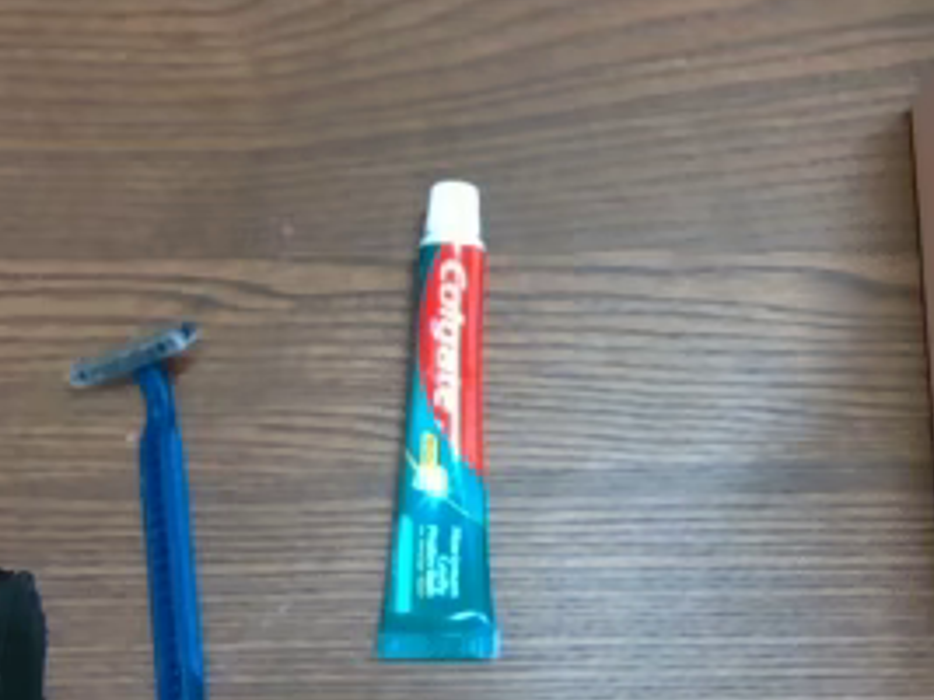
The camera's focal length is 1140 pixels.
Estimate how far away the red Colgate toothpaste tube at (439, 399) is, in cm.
34.5
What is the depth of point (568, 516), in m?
0.348
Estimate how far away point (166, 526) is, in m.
0.330
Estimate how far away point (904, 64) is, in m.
0.427
